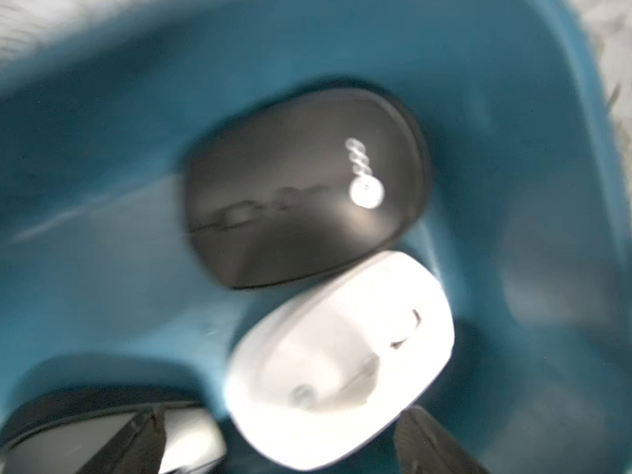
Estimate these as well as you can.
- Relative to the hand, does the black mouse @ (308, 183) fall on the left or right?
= right
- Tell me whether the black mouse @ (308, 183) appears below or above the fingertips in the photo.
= above
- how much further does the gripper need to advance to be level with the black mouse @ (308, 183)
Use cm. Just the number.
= 4.6
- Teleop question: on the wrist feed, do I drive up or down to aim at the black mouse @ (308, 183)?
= up
